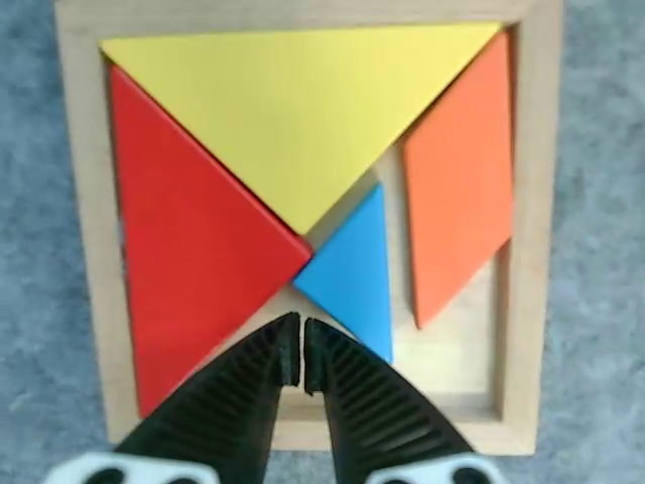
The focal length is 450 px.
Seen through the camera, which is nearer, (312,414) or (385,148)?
(385,148)

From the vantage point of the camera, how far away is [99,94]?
11.4 centimetres

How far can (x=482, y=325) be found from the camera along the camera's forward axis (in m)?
0.123

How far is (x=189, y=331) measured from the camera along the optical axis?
4.83 inches

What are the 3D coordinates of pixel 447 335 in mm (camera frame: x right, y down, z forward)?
(31, 25, 123)

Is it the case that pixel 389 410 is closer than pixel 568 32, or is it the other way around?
pixel 389 410

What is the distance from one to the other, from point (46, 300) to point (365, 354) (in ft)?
0.317

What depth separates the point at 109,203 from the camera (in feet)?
0.390

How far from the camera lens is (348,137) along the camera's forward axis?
0.110 m

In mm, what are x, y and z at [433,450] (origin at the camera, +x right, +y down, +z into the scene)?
(17, 37, 80)

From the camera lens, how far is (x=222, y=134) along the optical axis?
112 mm

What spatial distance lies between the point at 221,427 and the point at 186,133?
70mm

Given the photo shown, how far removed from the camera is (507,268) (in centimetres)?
11.7

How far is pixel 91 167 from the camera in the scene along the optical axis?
0.386ft

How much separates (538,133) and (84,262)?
0.127m

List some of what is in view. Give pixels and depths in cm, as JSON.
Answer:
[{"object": "square wooden tray", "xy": [530, 253], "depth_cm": 11.5}, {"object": "orange parallelogram", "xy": [459, 182], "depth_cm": 11.1}, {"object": "big yellow triangle", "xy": [303, 110], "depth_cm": 10.9}, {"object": "small blue triangle", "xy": [354, 278], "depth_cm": 11.7}, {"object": "big red triangle", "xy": [191, 272], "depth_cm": 11.9}]

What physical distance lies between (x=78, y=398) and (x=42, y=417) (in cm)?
1.4

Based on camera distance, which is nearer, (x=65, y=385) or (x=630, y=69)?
(x=630, y=69)
